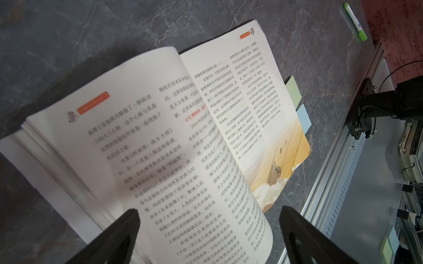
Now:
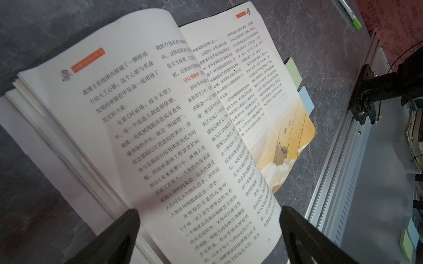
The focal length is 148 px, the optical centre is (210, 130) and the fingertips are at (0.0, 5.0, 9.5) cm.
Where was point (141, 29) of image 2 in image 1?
[146, 72]
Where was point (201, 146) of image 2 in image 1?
[199, 181]
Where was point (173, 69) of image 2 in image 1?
[175, 110]
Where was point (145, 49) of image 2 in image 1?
[148, 92]
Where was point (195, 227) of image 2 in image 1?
[190, 252]
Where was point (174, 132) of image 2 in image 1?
[174, 169]
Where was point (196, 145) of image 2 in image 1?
[194, 181]
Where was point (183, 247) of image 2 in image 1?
out of view
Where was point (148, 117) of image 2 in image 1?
[150, 156]
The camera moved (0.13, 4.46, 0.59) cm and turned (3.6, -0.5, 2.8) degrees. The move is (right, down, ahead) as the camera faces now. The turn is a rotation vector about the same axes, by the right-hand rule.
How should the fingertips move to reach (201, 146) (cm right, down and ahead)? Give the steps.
Match in image 1: (199, 181)
Lens distortion: small
Corrected for the turn = (199, 181) rotated by (-3.6, 0.5, -2.8) degrees = (203, 192)
Parallax in y = 192 - 146 = 46 px
Pixels from centre = 192 - 130 = 62 px
Depth = (focal length * move down - pixels from centre * move ahead) / parallax = (148 * 4.46 - 62 * 0.59) / 46 = (660.08 - 36.58) / 46 = 623.5 / 46 = 13.6 cm
Right of the camera ~ -0.8 cm
Down from the camera ~ 1.3 cm
From the fingertips = (right, down, depth) - fingertips = (-0.8, 1.3, 13.6) - (0.0, 5.0, 9.5) = (-0.8, -3.7, 4.1) cm
If I closed now, would that point be between the fingertips? no
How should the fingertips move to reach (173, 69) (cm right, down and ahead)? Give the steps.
Match in image 1: (175, 110)
Lens distortion: small
Corrected for the turn = (175, 110) rotated by (-3.6, 0.5, -2.8) degrees = (176, 121)
Parallax in y = 121 - 69 = 52 px
Pixels from centre = 121 - 130 = -9 px
Depth = (focal length * move down - pixels from centre * move ahead) / parallax = (148 * 4.46 - (-9) * 0.59) / 52 = (660.08 - (-5.31)) / 52 = 665.39 / 52 = 12.8 cm
Right of the camera ~ -3.1 cm
Down from the camera ~ -5.0 cm
From the fingertips = (right, down, depth) - fingertips = (-3.1, -5.0, 12.8) - (0.0, 5.0, 9.5) = (-3.1, -10.0, 3.3) cm
If I closed now, would that point be between the fingertips? no
